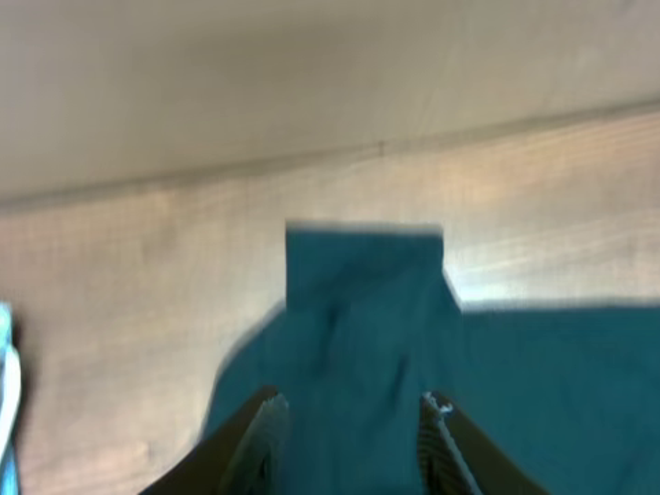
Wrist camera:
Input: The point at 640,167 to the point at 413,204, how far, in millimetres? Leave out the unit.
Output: 260
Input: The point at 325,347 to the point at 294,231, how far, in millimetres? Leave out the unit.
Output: 121
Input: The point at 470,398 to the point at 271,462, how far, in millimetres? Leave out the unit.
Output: 340
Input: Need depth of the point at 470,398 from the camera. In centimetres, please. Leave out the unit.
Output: 38.6
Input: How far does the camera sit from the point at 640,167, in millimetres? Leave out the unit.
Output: 475
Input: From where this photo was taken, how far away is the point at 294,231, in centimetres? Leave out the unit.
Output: 45.6
